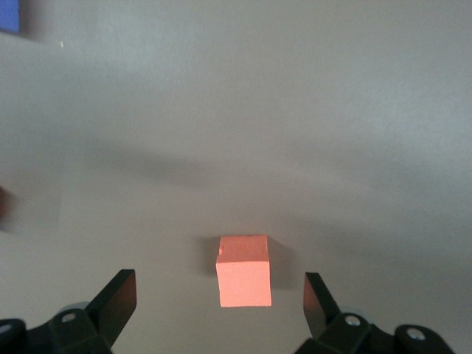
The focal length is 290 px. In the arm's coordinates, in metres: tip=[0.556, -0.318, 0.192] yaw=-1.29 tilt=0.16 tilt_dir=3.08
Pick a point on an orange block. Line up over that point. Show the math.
Orange block: pixel (245, 270)
Where the gripper would land: (238, 192)
Gap right in the picture ≈ 0.009 m
Gap up in the picture ≈ -0.072 m
Picture right, in the arm's axes = (cos(yaw), sin(yaw)) = (cos(-1.29), sin(-1.29)) = (0.277, -0.961)
Picture up, in the arm's axes = (-sin(yaw), cos(yaw)) = (0.961, 0.277)
Move = gap right × picture right + gap up × picture up = 0.009 × (0.277, -0.961) + (-0.072) × (0.961, 0.277) = (-0.067, -0.029) m
Goal = tip + move = (0.556, -0.318) + (-0.067, -0.029) = (0.489, -0.347) m
Distance to move = √((-0.067)² + (-0.029)²) = 0.073 m
Lined up before moving (within 0.02 m)? 0.073 ≥ 0.02, so no
